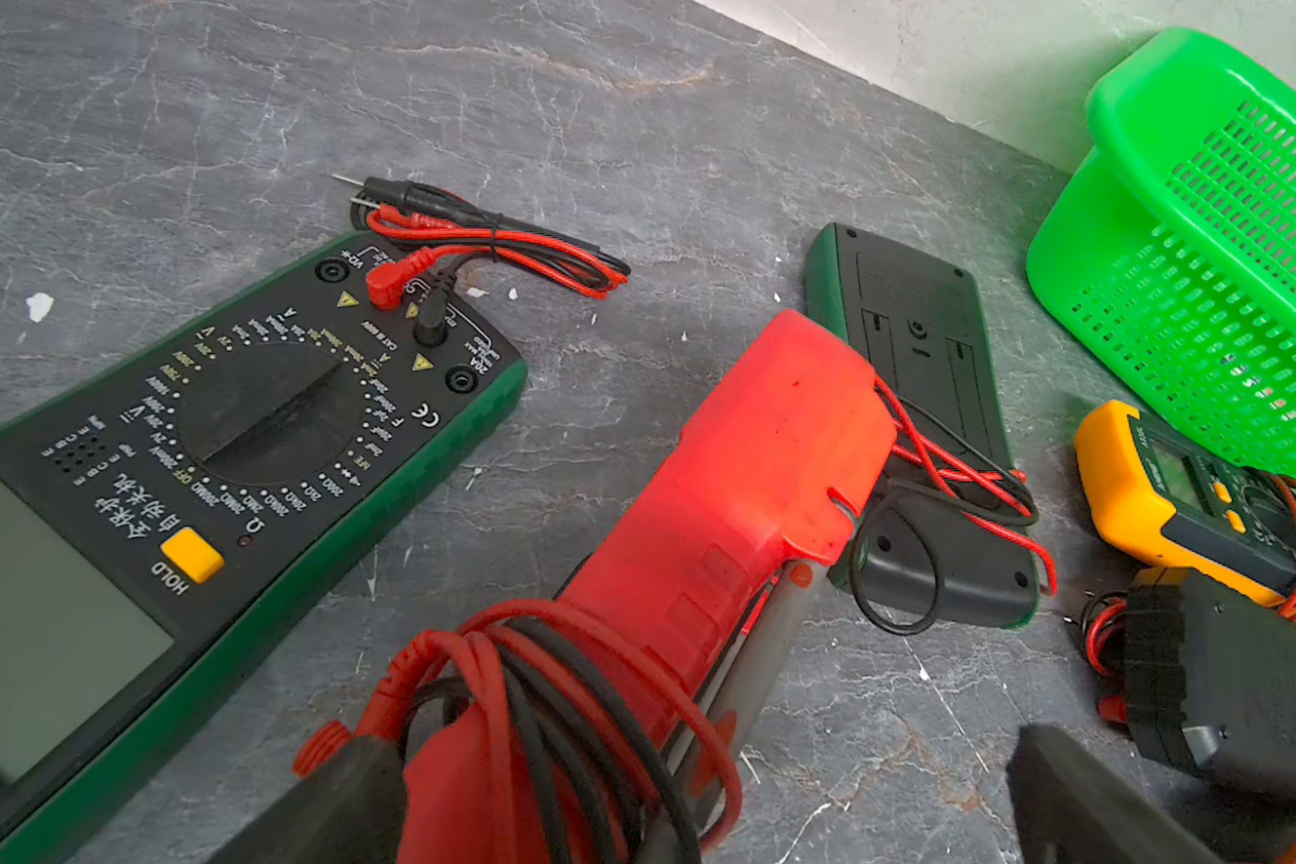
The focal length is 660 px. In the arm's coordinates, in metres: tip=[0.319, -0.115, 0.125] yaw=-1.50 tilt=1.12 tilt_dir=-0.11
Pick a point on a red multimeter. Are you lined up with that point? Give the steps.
Red multimeter: pixel (746, 496)
Going straight down, the gripper lands at: (646, 802)
Offset right in the image ≈ 0.021 m
Offset up in the image ≈ 0.062 m
Image right, in the arm's axes = (cos(yaw), sin(yaw)) = (cos(-1.50), sin(-1.50)) = (0.071, -0.997)
Image up, in the arm's axes = (-sin(yaw), cos(yaw)) = (0.997, 0.071)
Move = offset right × image right + offset up × image up = 0.021 × (0.071, -0.997) + 0.062 × (0.997, 0.071) = (0.063, -0.017) m
Goal = tip + move = (0.319, -0.115) + (0.063, -0.017) = (0.382, -0.132) m
Length of the move = √(0.063² + (-0.017)²) = 0.065 m
Lined up (within 0.02 m)? 0.065 ≥ 0.02, so no
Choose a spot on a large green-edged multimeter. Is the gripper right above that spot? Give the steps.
Large green-edged multimeter: pixel (127, 536)
Going straight down, the gripper lands at: (646, 802)
Offset right in the image ≈ -0.118 m
Offset up in the image ≈ 0.055 m
Image right, in the arm's axes = (cos(yaw), sin(yaw)) = (cos(-1.50), sin(-1.50)) = (0.071, -0.997)
Image up, in the arm's axes = (-sin(yaw), cos(yaw)) = (0.997, 0.071)
Move = offset right × image right + offset up × image up = -0.118 × (0.071, -0.997) + 0.055 × (0.997, 0.071) = (0.046, 0.122) m
Goal = tip + move = (0.319, -0.115) + (0.046, 0.122) = (0.365, 0.007) m
Length of the move = √(0.046² + 0.122²) = 0.130 m
Lined up (within 0.02 m)? 0.130 ≥ 0.02, so no
